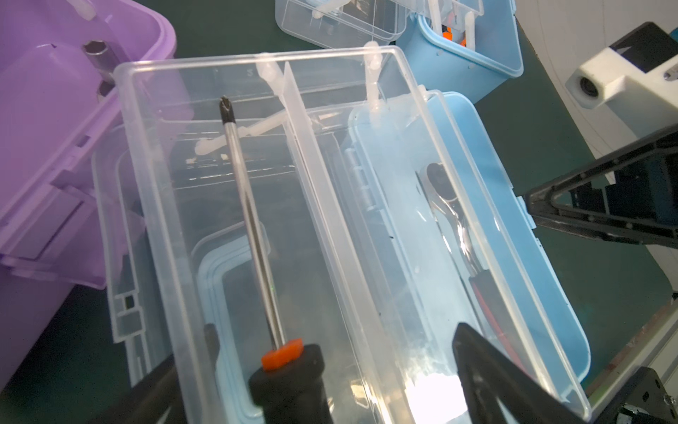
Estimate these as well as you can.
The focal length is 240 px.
For the next grasp on the purple toolbox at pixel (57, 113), shift left or shift right?
Options: left | right
Answer: left
Along the hand's up/down axis, how far is the purple toolbox from the gripper's pointing line?
Options: 6 centimetres up | 6 centimetres down
Answer: 6 centimetres up
Distance the end effector must still advance to draw even with the purple toolbox?
Options: 44 centimetres | 14 centimetres | 78 centimetres | 25 centimetres
Answer: 14 centimetres
